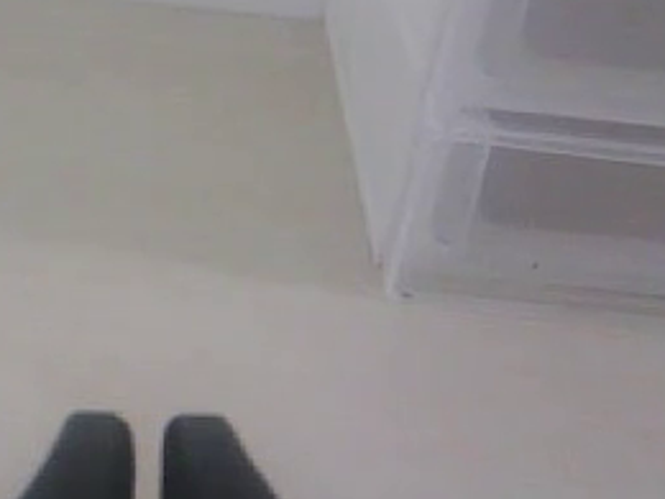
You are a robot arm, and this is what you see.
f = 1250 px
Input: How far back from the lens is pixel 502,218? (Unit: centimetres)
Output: roughly 48.5 cm
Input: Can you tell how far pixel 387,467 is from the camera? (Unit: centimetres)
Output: roughly 39.4 cm
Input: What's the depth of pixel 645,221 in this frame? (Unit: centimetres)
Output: roughly 49.5 cm
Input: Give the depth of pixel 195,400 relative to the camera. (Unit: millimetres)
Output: roughly 401 mm
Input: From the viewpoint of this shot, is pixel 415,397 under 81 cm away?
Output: yes
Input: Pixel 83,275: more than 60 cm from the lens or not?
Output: no
